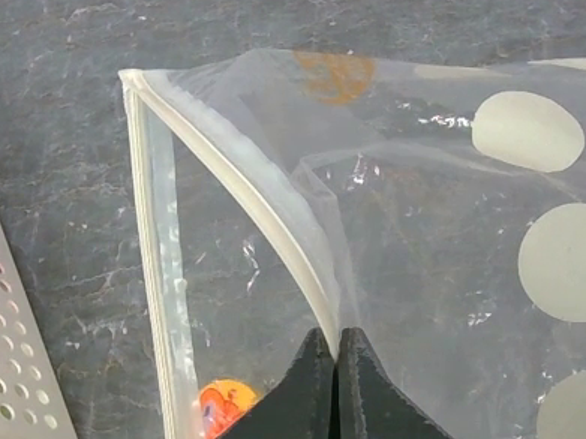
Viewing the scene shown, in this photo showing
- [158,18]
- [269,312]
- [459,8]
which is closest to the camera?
[269,312]

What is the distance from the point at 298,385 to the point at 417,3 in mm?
325

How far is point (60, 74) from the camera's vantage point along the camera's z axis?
469mm

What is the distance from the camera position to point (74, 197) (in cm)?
41.9

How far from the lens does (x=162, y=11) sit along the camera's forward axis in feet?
1.500

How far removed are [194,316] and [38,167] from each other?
0.545ft

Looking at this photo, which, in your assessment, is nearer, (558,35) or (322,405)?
(322,405)

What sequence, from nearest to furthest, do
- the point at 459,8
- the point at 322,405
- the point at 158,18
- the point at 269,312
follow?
the point at 322,405, the point at 269,312, the point at 459,8, the point at 158,18

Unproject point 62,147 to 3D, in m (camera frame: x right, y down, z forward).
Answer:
(-0.149, -0.046, 0.440)

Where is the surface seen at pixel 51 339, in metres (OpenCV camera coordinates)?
(-0.139, 0.070, 0.382)

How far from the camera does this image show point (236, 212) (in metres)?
0.369

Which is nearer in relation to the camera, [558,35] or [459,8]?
[558,35]

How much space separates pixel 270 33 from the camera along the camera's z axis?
0.414 m

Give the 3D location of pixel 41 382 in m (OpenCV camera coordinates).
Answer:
(-0.132, 0.087, 0.347)

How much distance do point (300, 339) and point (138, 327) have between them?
96 mm

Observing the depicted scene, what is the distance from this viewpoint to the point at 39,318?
391mm

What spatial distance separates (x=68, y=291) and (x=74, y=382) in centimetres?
5.6

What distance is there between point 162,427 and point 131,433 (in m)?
0.019

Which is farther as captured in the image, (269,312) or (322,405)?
(269,312)

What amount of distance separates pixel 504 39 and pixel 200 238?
0.200 meters

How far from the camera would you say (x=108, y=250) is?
392mm

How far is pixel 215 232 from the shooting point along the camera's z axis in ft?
1.208

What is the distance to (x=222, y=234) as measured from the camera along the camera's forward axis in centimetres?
36.6
